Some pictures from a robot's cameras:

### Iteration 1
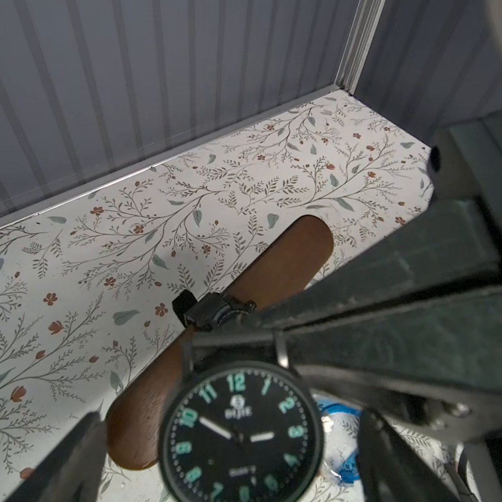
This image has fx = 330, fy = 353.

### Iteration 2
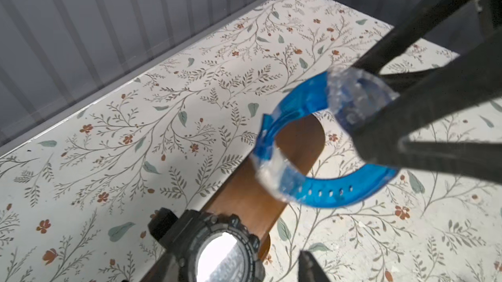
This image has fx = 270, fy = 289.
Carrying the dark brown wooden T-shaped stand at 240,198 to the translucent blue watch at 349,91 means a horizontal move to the right in the frame.
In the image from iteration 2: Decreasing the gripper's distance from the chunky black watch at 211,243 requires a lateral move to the left.
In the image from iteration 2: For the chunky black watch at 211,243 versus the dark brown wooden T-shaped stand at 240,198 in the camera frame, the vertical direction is down.
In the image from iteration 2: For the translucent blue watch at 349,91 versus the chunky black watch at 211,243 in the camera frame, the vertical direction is up.
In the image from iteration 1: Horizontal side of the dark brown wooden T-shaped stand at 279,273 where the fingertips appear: left
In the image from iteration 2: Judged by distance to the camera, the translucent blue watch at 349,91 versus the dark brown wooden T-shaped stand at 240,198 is closer.
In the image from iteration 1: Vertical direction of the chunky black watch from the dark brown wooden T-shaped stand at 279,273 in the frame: down
